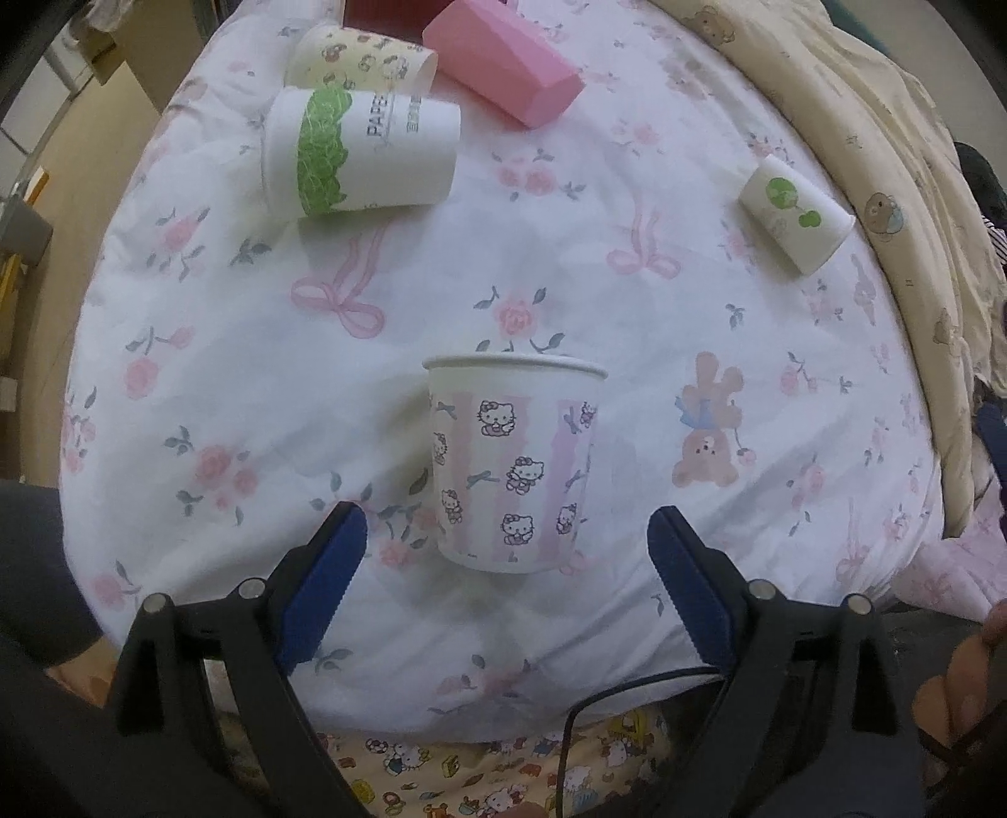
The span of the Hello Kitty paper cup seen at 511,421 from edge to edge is 5 cm.
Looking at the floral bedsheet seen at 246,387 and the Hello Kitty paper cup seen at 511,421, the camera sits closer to the Hello Kitty paper cup.
